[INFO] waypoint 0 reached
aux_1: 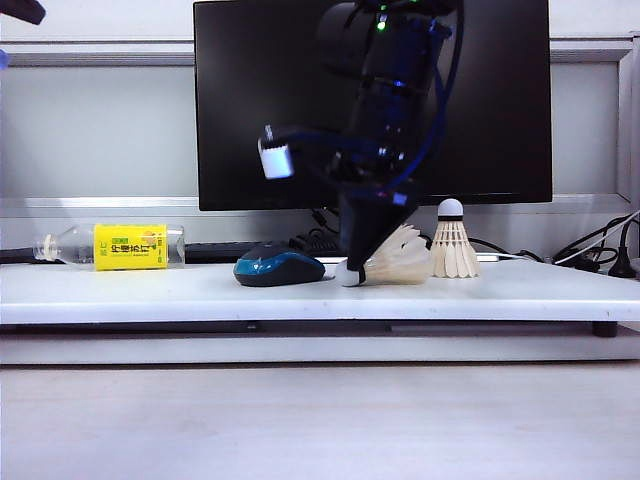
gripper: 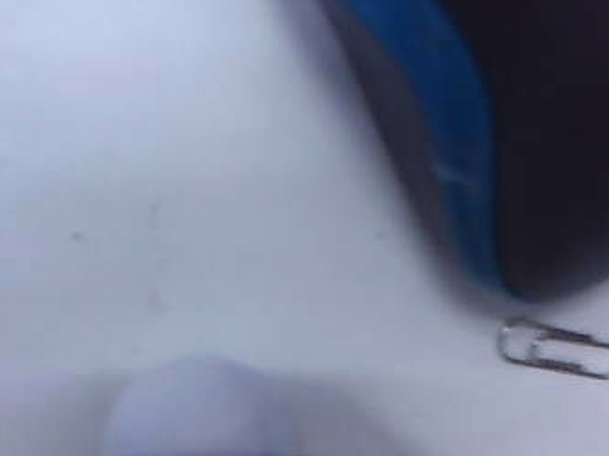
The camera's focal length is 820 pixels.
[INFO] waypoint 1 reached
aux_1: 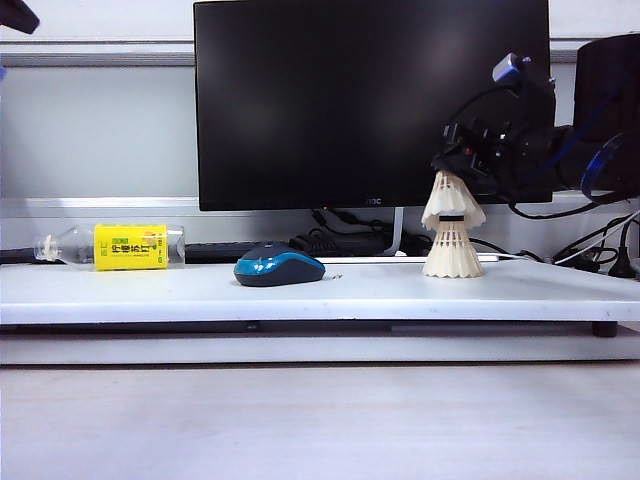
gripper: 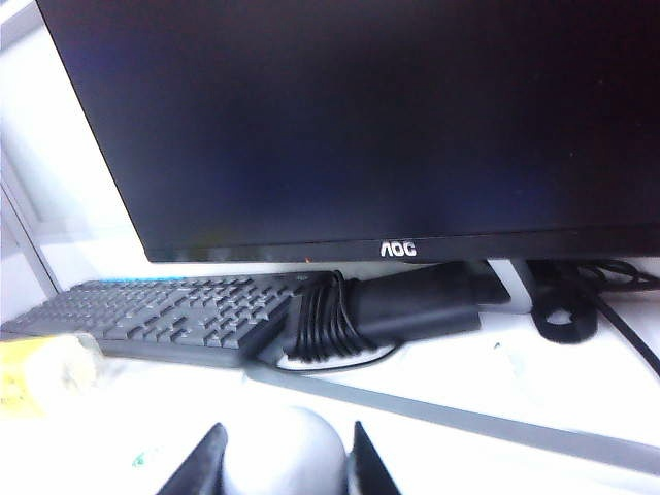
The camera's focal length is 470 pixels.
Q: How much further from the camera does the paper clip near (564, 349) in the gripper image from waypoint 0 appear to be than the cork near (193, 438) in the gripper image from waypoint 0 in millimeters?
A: 26 millimetres
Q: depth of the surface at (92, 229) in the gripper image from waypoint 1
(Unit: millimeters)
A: 650 millimetres
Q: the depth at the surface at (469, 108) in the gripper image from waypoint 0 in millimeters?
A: 102 millimetres
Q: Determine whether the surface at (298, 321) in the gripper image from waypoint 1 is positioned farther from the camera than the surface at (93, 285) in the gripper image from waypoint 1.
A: no
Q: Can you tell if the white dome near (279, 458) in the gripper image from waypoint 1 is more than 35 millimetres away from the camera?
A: yes
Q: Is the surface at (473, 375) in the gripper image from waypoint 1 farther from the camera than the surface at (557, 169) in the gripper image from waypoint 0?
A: yes
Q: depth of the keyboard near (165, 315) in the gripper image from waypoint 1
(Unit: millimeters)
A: 465 millimetres
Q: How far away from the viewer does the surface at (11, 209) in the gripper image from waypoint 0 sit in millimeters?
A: 112 millimetres
